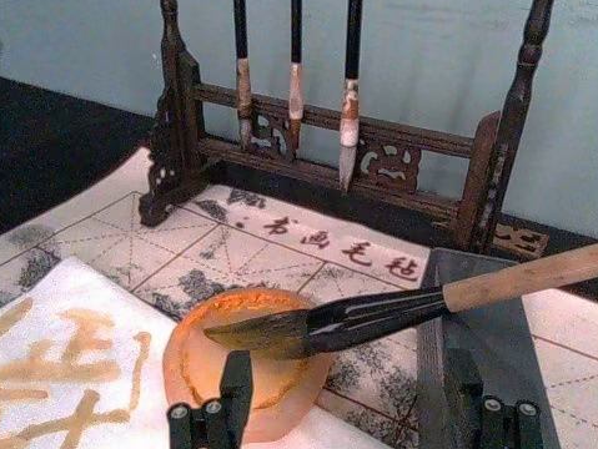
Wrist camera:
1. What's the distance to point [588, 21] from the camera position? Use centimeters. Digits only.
32.8
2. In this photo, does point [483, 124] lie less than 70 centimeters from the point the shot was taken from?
yes
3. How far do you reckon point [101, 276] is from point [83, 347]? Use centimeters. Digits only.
6.0
